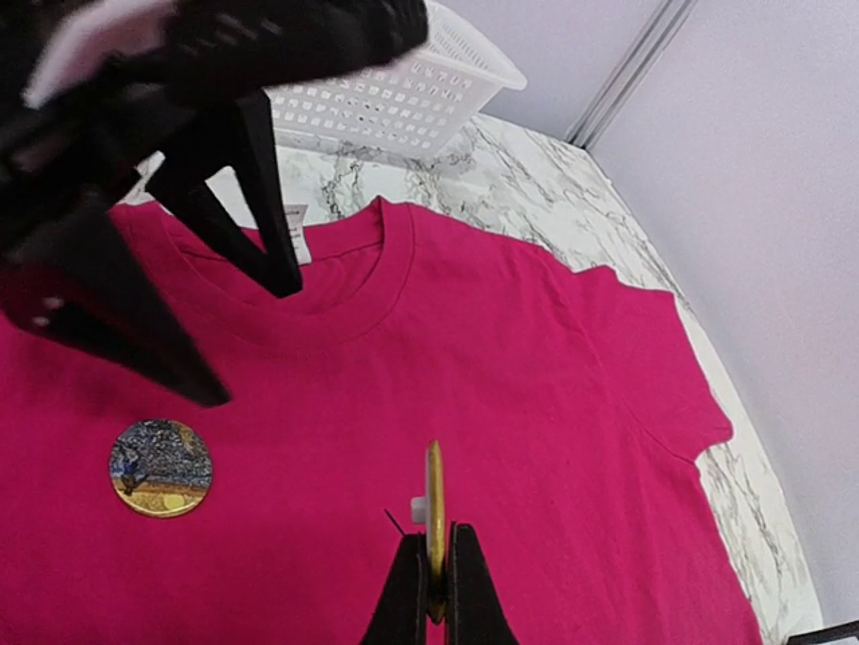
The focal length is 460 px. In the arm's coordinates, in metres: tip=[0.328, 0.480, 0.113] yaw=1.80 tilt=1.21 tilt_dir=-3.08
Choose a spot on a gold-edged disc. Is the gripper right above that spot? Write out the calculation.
Gold-edged disc: at (436, 492)
Going straight down, the gripper lands at: (326, 597)
Offset right in the picture ≈ -0.004 m
Offset up in the picture ≈ 0.009 m
Picture right, in the arm's axes = (cos(yaw), sin(yaw)) = (cos(1.80), sin(1.80)) = (-0.227, 0.974)
Picture up, in the arm's axes = (-sin(yaw), cos(yaw)) = (-0.974, -0.227)
Move = offset right × picture right + offset up × picture up = -0.004 × (-0.227, 0.974) + 0.009 × (-0.974, -0.227) = (-0.008, -0.006) m
Target = tip + move = (0.328, 0.480) + (-0.008, -0.006) = (0.320, 0.474) m
Distance to move = √((-0.008)² + (-0.006)²) = 0.010 m
Lined up (within 0.02 m)? 0.010 < 0.02, so yes
